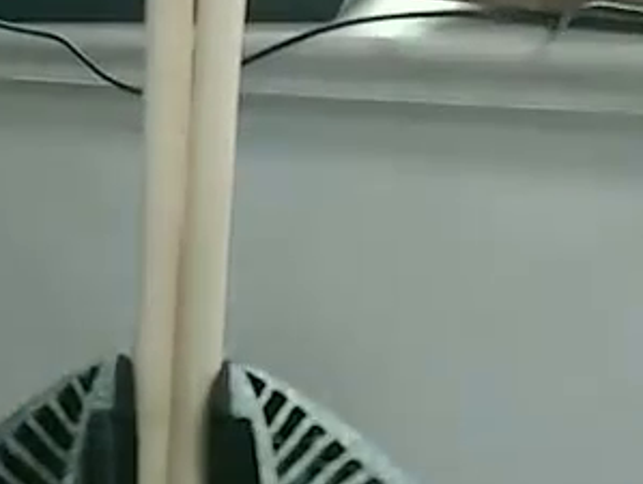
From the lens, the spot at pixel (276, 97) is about 48.8cm away.
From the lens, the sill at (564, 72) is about 42.1cm away.
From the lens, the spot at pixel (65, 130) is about 54.5cm away.
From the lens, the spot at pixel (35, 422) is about 11.0cm away.
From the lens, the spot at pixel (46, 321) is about 60.4cm away.
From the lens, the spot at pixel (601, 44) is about 41.6cm away.
